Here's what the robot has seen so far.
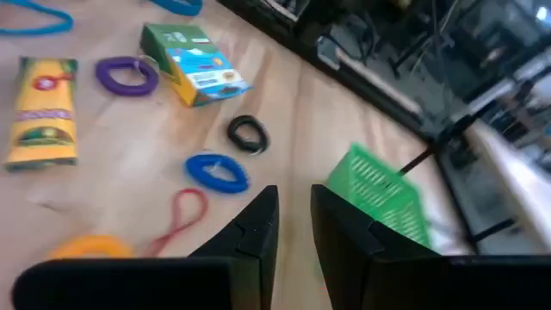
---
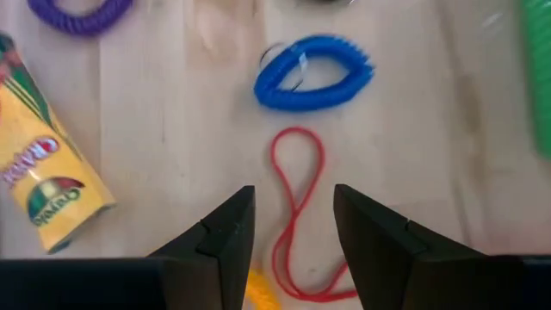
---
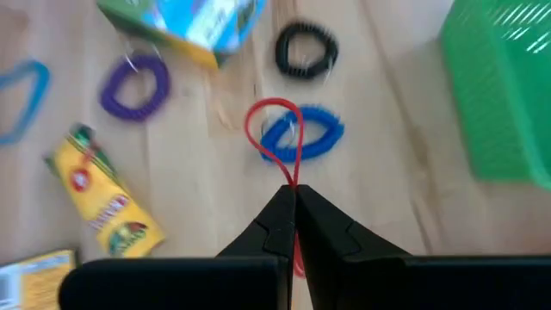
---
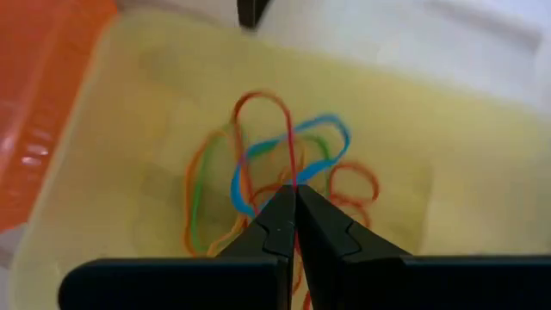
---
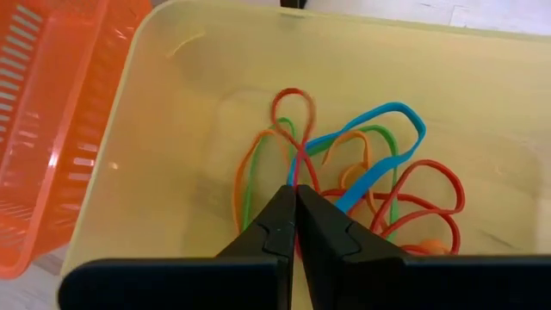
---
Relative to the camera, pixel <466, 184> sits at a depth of 137 millimeters.
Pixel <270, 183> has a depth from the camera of 154 millimeters.
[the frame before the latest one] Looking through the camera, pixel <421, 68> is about 184 millimeters away.
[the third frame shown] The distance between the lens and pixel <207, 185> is 193 millimeters.
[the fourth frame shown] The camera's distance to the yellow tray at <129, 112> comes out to 179 millimeters.
